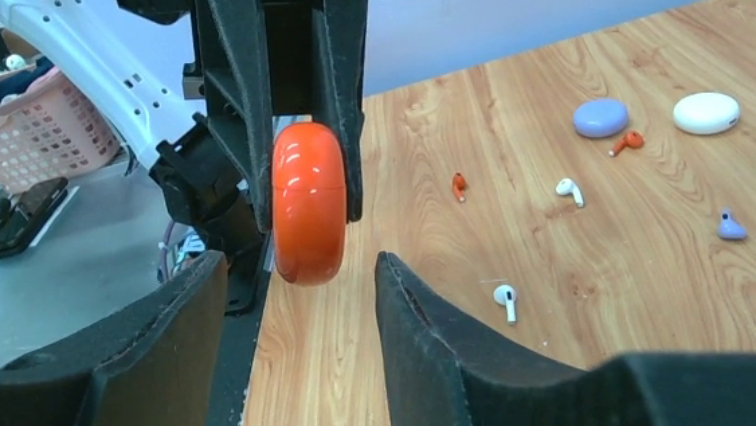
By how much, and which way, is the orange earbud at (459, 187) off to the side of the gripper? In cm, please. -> right 14.6
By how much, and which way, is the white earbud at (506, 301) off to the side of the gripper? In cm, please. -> right 14.7
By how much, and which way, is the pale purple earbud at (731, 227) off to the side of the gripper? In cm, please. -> right 30.5
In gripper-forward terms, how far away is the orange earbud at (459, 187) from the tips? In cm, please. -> 26.8
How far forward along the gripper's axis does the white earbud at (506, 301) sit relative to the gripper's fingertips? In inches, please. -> 4.5
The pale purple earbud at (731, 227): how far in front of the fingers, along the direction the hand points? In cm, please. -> 14.5
